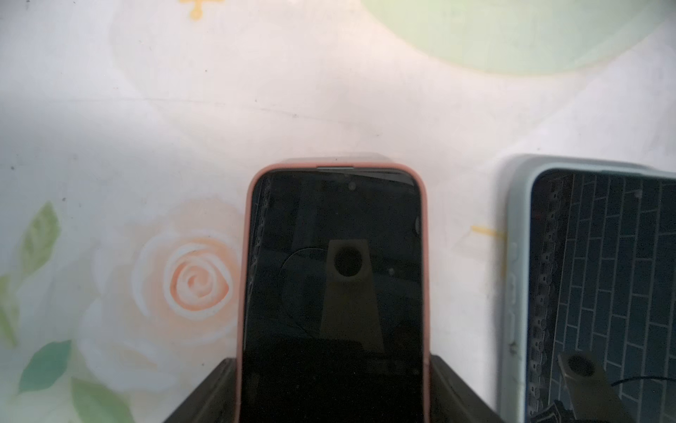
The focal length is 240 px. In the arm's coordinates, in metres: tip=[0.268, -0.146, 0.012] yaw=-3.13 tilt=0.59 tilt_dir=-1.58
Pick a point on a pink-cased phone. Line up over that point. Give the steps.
Pink-cased phone: pixel (343, 162)
Going straight down, the gripper lands at: (330, 358)
Offset right in the image ≈ 0.006 m
Offset up in the image ≈ 0.077 m
Image right, in the arm's axes = (cos(yaw), sin(yaw)) = (cos(-3.13), sin(-3.13)) = (-1.000, -0.012)
Image up, in the arm's axes = (-sin(yaw), cos(yaw)) = (0.012, -1.000)
Move = offset right * image right + offset up * image up = 0.006 * (-1.000, -0.012) + 0.077 * (0.012, -1.000) = (-0.005, -0.077) m
Goal = tip + move = (0.268, -0.146) + (-0.005, -0.077) = (0.263, -0.223) m
Distance to move = sqrt((-0.005)^2 + (-0.077)^2) = 0.077 m
Lined up already (within 0.02 m)? 0.077 >= 0.02, so no
